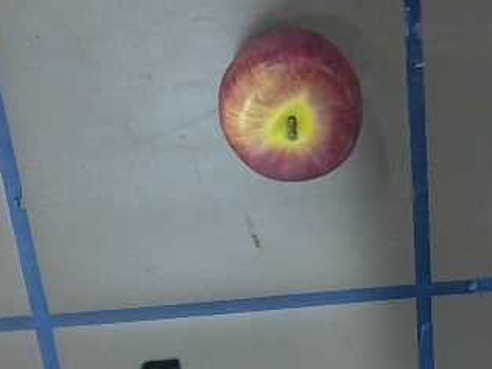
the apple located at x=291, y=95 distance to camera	0.35 metres.
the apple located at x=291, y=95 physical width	0.07 metres.
